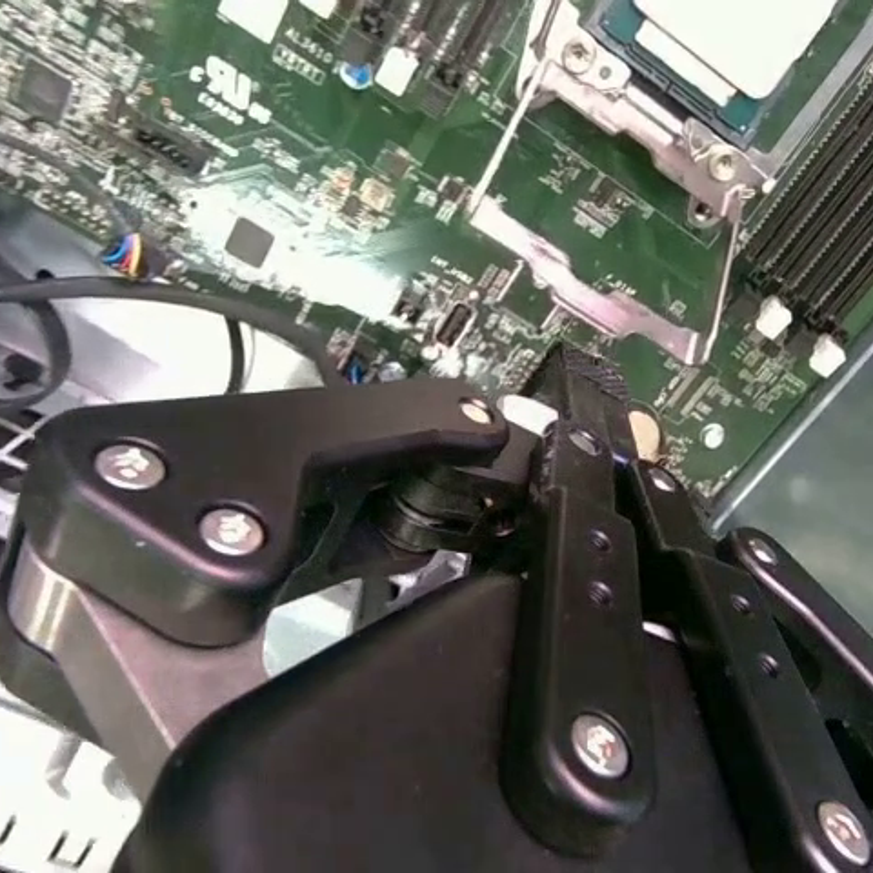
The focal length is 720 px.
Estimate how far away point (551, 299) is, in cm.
20.9
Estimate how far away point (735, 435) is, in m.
0.232
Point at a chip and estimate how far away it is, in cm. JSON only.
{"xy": [46, 90], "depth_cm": 17.9}
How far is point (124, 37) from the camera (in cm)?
17.5
